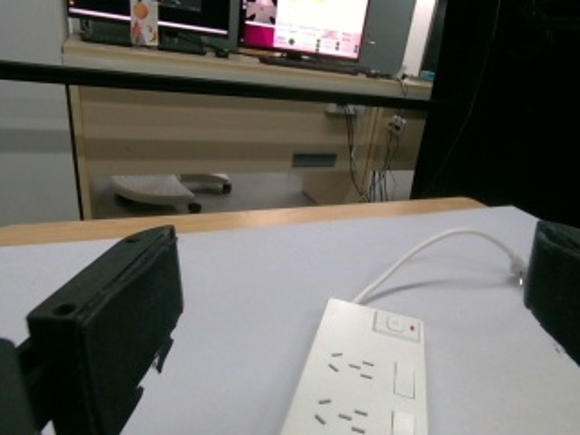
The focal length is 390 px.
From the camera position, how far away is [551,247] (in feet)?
0.268

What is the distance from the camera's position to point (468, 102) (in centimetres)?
146.6

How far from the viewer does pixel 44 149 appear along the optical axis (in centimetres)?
131.7

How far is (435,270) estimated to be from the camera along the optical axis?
1.520 ft

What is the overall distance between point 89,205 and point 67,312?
154.2 cm

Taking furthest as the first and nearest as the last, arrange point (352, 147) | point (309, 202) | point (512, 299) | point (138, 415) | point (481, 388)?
point (309, 202), point (352, 147), point (512, 299), point (481, 388), point (138, 415)

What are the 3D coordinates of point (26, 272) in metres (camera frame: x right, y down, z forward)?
(-0.246, 0.052, 0.379)

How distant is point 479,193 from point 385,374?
4.445 ft

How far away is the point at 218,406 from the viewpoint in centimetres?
26.5

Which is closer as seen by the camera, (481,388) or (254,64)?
(481,388)

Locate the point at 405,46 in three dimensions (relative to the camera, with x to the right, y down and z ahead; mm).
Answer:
(702, -1045, 2355)

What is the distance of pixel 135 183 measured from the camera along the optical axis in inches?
77.28

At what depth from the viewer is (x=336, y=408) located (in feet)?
0.795

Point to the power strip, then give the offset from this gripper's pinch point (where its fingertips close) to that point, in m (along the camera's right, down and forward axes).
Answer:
(363, 376), offset (0.035, 0.102, 0.155)

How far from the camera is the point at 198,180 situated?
2258 mm

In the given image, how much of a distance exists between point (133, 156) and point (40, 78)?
1.578 ft

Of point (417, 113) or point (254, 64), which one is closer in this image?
point (254, 64)

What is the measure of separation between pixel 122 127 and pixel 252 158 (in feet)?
1.599
